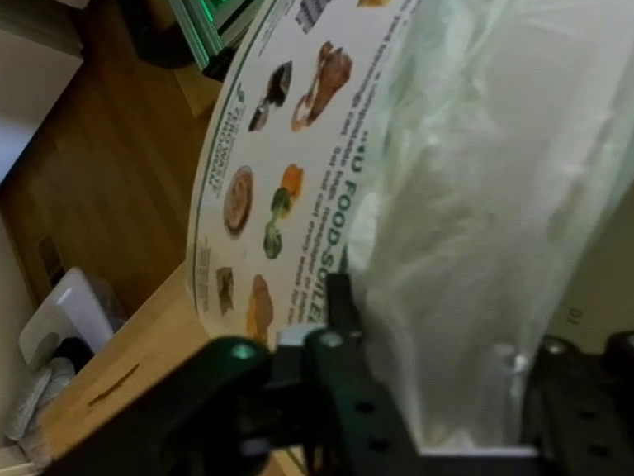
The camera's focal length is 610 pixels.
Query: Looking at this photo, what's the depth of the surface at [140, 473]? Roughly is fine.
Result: 87 mm
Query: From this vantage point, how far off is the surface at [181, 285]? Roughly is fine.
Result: 495 mm
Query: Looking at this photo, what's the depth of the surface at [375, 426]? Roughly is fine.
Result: 94 mm
